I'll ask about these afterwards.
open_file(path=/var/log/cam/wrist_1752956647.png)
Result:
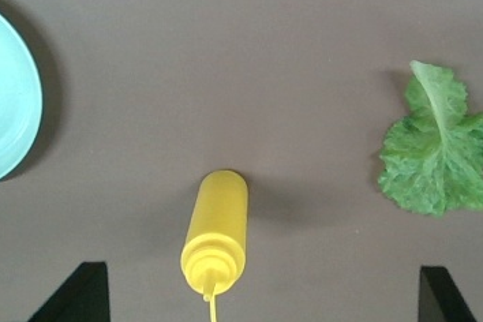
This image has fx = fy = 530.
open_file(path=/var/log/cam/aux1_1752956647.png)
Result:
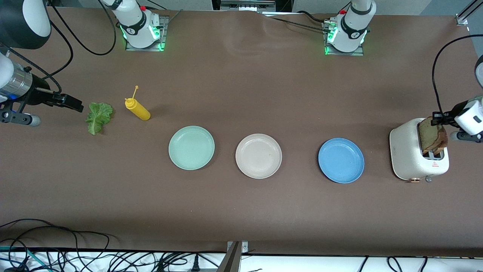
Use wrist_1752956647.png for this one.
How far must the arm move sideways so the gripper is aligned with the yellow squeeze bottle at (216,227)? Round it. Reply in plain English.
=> The lateral move that lines the hand up with the yellow squeeze bottle at (216,227) is 5 cm to the left.
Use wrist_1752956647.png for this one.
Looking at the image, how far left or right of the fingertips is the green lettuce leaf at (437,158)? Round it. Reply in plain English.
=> The TCP must translate sideways to align with the green lettuce leaf at (437,158), by 14 cm to the right.
